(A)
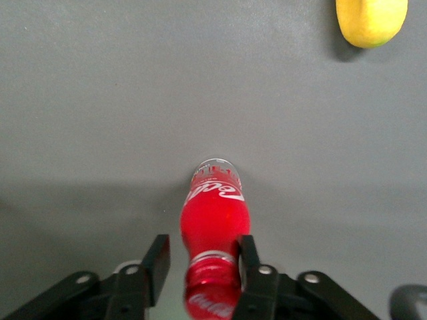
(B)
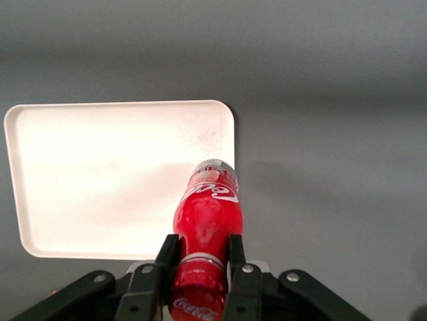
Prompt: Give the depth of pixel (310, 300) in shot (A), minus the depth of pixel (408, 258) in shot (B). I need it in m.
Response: -0.328

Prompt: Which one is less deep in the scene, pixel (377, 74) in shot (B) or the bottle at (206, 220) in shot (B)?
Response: bottle at (206, 220) in shot (B)

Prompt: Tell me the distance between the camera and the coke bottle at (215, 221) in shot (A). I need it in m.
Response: 0.153

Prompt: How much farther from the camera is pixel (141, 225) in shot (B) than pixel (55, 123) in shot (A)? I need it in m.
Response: 0.163

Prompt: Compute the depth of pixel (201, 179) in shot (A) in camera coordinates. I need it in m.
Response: 0.217

